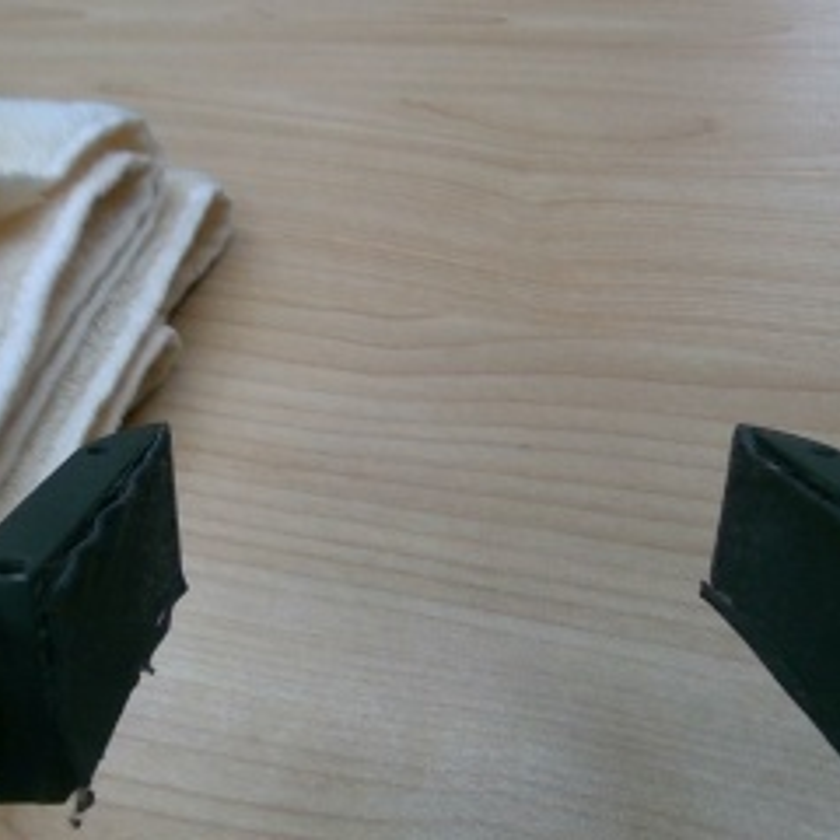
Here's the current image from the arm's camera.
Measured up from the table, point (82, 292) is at 3.1 centimetres.
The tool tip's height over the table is 4.5 centimetres.
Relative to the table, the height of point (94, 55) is 0.0 centimetres.
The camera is 13.9 centimetres above the table.
